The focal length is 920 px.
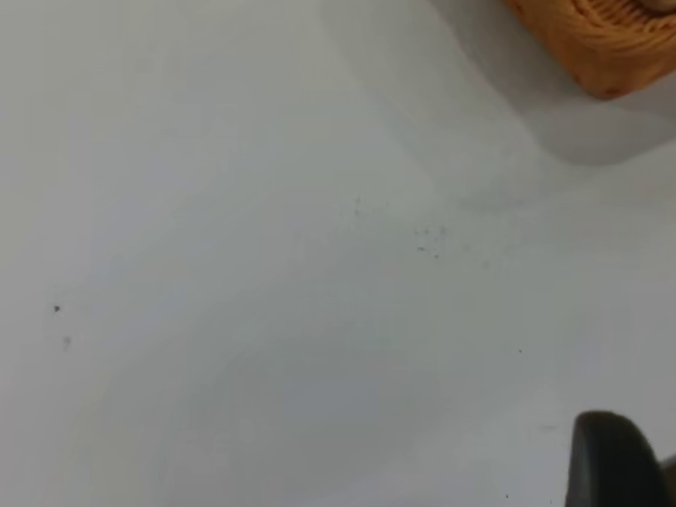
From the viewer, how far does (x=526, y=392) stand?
0.433 m

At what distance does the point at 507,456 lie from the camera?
16.54 inches

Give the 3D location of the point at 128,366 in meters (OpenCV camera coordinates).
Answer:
(-0.106, 0.058, 0.473)

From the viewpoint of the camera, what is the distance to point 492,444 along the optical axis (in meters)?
0.424

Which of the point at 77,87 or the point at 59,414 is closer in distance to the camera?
the point at 59,414

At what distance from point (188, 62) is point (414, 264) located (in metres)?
0.200

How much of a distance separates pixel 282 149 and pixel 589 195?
173mm

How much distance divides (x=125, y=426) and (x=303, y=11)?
27.5 cm

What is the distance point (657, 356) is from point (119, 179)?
12.09 inches

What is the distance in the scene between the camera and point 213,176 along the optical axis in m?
0.523

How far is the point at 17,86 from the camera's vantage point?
575 millimetres

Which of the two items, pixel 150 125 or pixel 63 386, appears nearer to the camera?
pixel 63 386

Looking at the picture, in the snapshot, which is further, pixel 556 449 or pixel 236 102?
pixel 236 102

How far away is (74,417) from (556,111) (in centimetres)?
30.3

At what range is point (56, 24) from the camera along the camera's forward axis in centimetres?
59.6

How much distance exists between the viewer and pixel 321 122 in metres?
0.531

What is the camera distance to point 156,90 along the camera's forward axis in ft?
1.834

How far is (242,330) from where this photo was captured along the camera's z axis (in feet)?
1.552

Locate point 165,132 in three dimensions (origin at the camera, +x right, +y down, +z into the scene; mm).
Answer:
(-100, -70, 543)

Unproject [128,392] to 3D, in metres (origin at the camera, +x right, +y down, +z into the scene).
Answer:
(-0.104, 0.070, 0.466)

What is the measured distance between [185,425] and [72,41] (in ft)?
0.884
